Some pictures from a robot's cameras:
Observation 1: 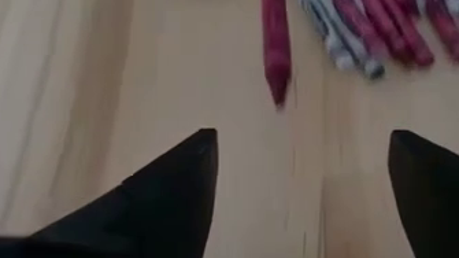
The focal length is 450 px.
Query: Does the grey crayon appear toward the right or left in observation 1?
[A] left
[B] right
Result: [B] right
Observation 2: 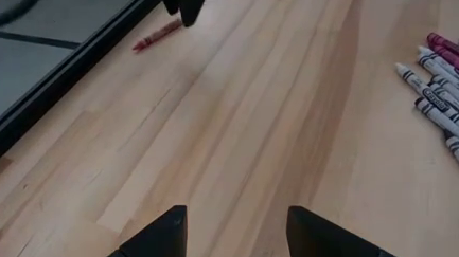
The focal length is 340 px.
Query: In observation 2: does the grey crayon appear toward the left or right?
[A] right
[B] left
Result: [A] right
